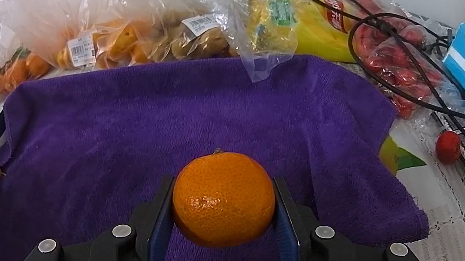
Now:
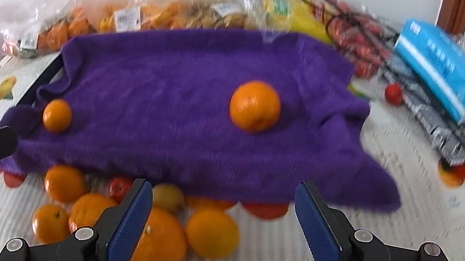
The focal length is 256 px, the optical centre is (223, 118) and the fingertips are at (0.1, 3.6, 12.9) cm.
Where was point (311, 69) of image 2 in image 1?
[330, 123]
